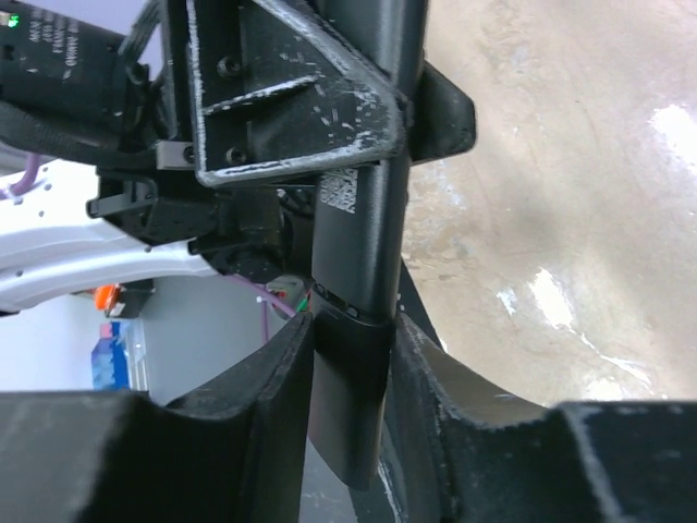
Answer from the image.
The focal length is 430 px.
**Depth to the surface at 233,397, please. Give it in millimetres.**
approximately 74 millimetres

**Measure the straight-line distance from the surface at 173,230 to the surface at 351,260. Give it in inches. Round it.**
approximately 8 inches

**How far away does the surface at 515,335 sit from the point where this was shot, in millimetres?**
approximately 321 millimetres

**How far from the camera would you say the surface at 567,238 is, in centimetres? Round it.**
approximately 30 centimetres

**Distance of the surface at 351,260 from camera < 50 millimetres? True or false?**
false

